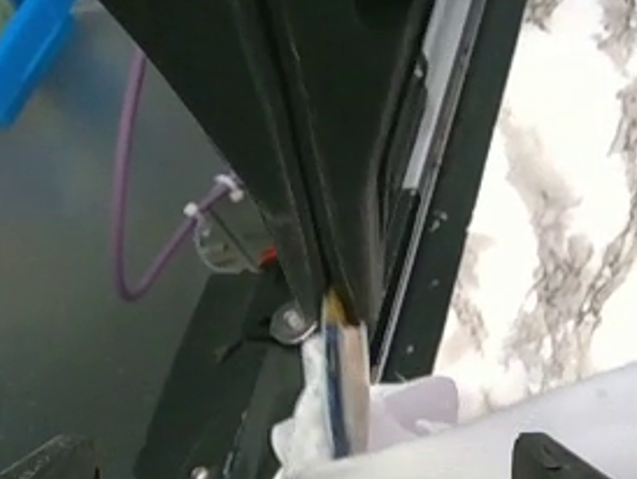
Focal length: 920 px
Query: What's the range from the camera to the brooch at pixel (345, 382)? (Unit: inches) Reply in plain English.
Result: The range from the camera to the brooch at pixel (345, 382) is 6.4 in.
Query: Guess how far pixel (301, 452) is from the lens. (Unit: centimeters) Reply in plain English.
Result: Measured from the camera, pixel (301, 452) is 16.3 cm away.
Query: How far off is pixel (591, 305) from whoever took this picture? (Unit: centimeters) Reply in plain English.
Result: Pixel (591, 305) has a depth from the camera of 44.4 cm.
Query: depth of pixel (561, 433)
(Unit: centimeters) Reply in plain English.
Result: In camera coordinates, pixel (561, 433) has a depth of 17.1 cm.
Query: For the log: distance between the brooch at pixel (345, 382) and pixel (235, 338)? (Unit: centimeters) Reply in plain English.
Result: Between the brooch at pixel (345, 382) and pixel (235, 338), the distance is 37.2 cm.
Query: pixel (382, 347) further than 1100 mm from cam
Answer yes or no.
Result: No
